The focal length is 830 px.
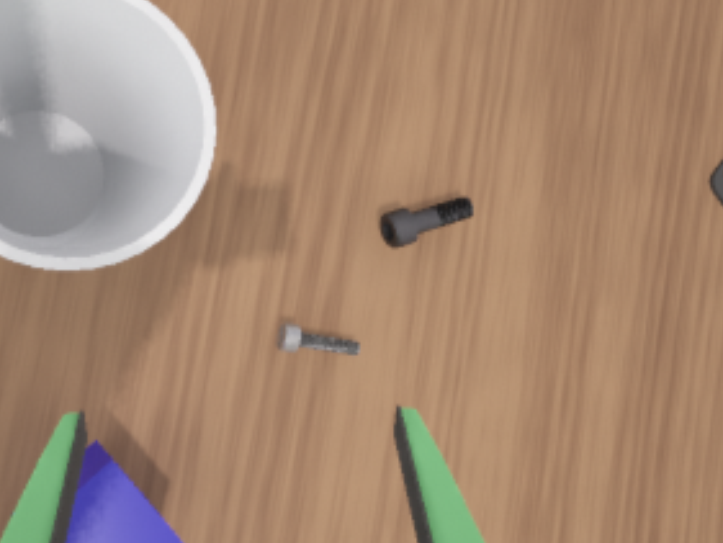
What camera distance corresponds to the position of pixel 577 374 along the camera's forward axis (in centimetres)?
39.5

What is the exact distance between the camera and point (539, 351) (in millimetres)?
387

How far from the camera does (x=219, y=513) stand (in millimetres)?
321

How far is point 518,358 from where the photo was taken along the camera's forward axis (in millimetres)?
382

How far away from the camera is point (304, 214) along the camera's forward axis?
1.111ft

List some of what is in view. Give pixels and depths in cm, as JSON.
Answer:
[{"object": "cup", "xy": [60, 119], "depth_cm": 29.3}, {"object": "block", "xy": [111, 541], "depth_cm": 26.6}, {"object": "bolt", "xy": [299, 338], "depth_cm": 32.5}]
